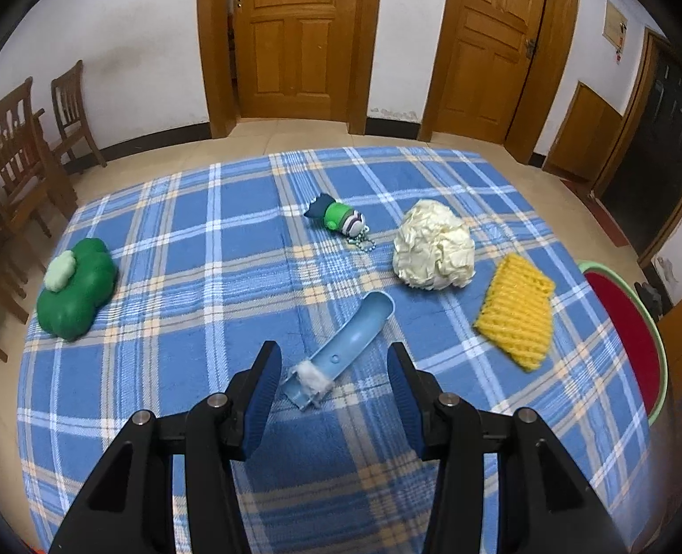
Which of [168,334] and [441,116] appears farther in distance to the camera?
[441,116]

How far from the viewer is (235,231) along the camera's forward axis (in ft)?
0.666

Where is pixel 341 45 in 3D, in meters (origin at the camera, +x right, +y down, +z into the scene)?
(0.010, -1.399, 1.195)

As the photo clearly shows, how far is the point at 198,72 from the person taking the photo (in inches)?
42.37

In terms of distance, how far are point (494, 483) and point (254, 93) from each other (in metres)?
2.088

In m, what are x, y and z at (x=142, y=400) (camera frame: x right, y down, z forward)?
(-0.119, 0.074, 0.118)

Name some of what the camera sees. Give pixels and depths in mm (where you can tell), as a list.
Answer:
- yellow foam net [518,317]
- crumpled cream paper ball [432,251]: 151 mm
- green plush [73,291]
- blue plaid table [198,251]: 188 mm
- light blue plastic scoop [345,345]: 139 mm
- small green toy [337,217]: 195 mm

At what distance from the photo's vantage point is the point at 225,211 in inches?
8.53

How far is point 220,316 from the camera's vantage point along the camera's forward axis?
15.8 centimetres

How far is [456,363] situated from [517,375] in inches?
1.87

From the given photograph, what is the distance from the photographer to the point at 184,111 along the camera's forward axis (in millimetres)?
1265

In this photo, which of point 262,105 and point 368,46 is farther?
point 262,105

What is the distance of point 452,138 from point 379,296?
6.620ft

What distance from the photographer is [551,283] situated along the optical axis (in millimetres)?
171

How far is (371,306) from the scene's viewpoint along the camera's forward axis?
5.80 inches

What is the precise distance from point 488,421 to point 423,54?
5.601 feet

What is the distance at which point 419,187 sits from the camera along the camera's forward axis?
254 millimetres

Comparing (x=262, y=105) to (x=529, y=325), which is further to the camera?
(x=262, y=105)
